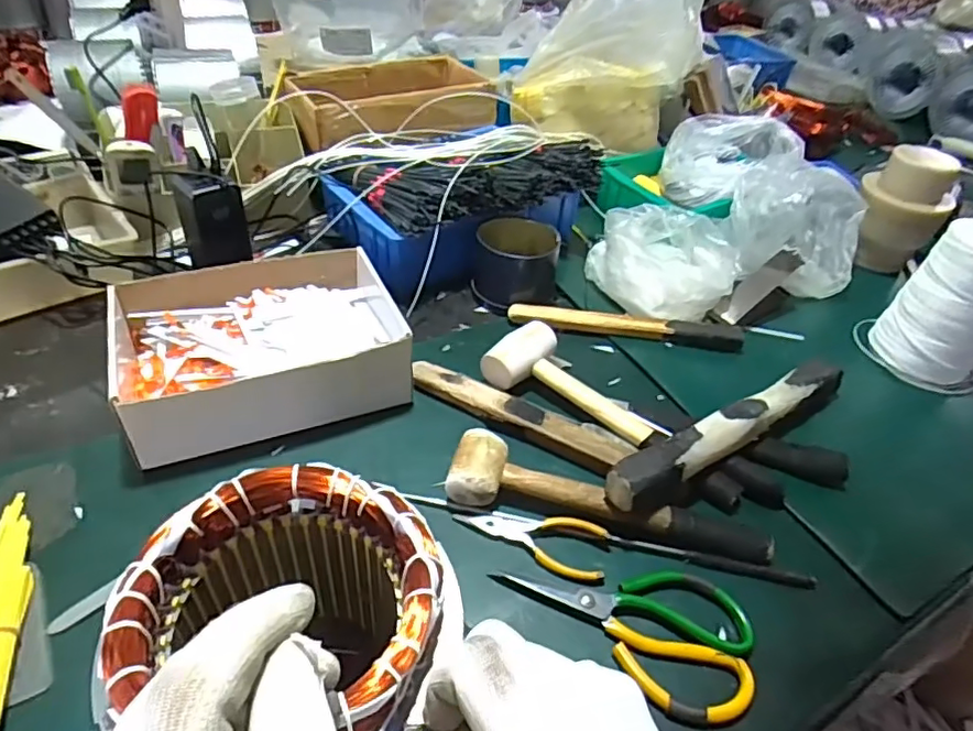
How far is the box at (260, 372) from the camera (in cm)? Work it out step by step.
Opposite edges: (106, 384), (407, 323)
True size ~ 29.0 cm
Size in the image = sqrt((407 - 106)**2 + (384 - 323)**2) = 307 px
Focal length ~ 620 px
Distance from the camera = focal length * true size / size in the image = 620 * 29.0 / 307 = 58.6 cm
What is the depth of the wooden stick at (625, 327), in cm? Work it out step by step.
Opposite edges: (507, 309), (743, 340)
True size ~ 26.8 cm
Size in the image = sqrt((743 - 507)**2 + (340 - 309)**2) = 238 px
Distance from the camera = focal length * true size / size in the image = 620 * 26.8 / 238 = 69.8 cm
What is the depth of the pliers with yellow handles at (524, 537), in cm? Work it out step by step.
Opposite edges: (454, 515), (603, 579)
True size ~ 12.8 cm
Size in the image = sqrt((603 - 454)**2 + (579 - 515)**2) = 162 px
Distance from the camera = focal length * true size / size in the image = 620 * 12.8 / 162 = 49.0 cm
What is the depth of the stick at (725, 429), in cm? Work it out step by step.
Opposite edges: (605, 492), (847, 458)
True size ~ 22.1 cm
Size in the image = sqrt((847 - 605)**2 + (492 - 458)**2) = 244 px
Distance from the camera = focal length * true size / size in the image = 620 * 22.1 / 244 = 56.2 cm
